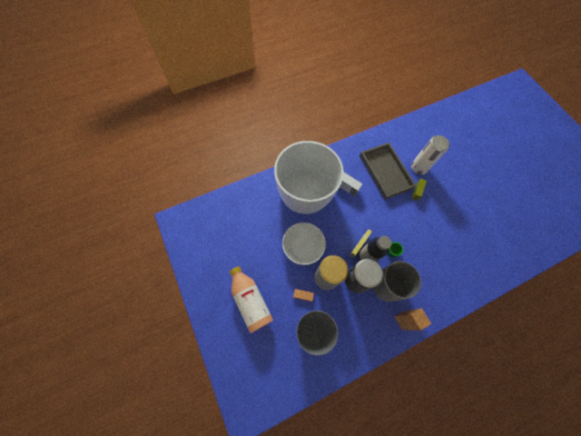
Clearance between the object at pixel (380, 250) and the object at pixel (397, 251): 28 millimetres
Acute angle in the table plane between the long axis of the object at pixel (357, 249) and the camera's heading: 33°
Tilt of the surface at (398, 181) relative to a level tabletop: 0°
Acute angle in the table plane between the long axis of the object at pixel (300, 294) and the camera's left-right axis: 12°
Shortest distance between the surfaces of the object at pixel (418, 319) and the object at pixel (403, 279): 30 millimetres
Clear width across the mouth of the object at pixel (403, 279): 82 millimetres
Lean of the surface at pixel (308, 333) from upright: 90°
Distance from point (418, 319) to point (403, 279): 132 millimetres
